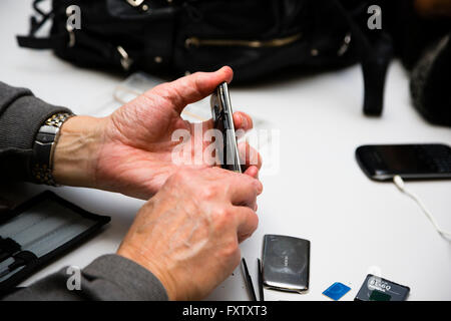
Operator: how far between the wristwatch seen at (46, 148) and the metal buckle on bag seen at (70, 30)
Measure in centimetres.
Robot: 26.1 centimetres
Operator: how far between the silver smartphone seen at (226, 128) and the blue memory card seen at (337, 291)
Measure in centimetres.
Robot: 18.0 centimetres
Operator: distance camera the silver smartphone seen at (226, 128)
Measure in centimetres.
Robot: 59.5 centimetres
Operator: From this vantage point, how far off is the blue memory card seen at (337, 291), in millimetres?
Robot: 590 millimetres
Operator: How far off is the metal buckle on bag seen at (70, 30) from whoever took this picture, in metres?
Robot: 0.865 metres
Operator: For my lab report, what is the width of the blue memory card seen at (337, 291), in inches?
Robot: 0.6 inches
